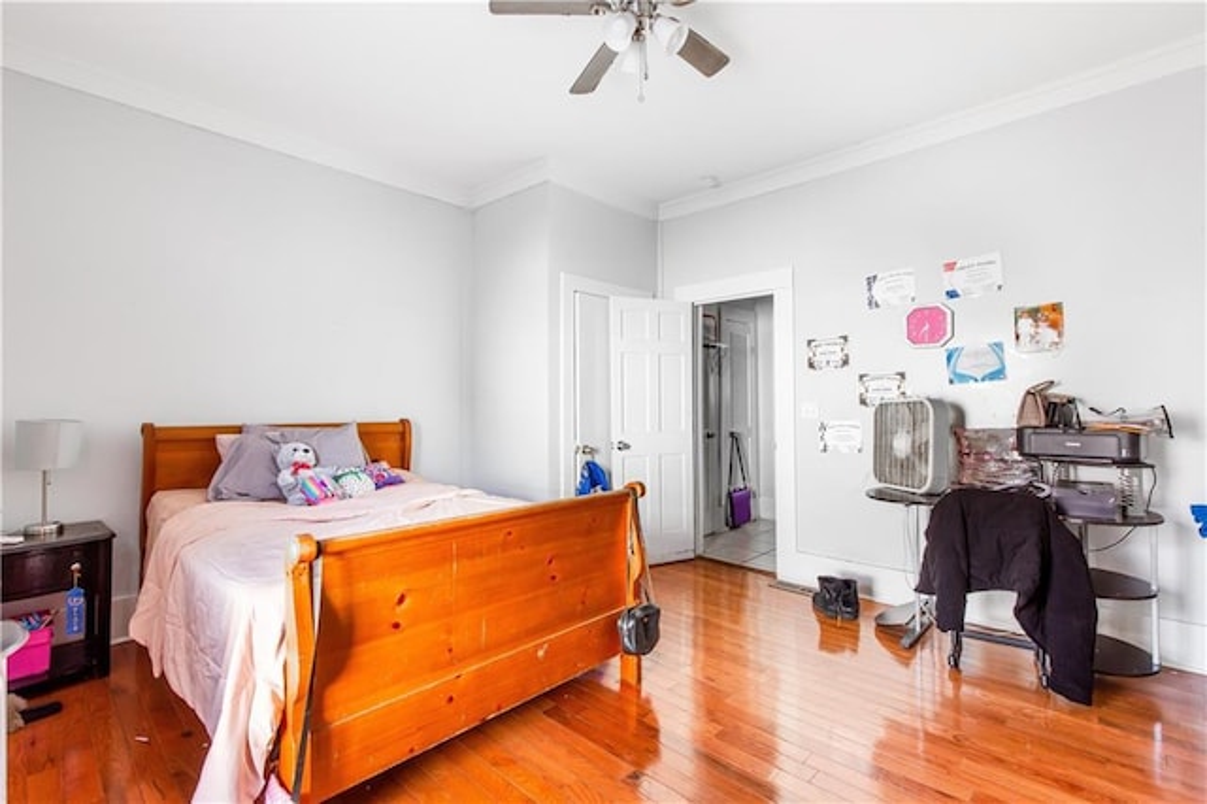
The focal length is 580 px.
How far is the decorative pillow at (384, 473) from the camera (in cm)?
336.3
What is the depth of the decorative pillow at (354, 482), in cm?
313.5
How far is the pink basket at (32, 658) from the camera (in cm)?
241.0
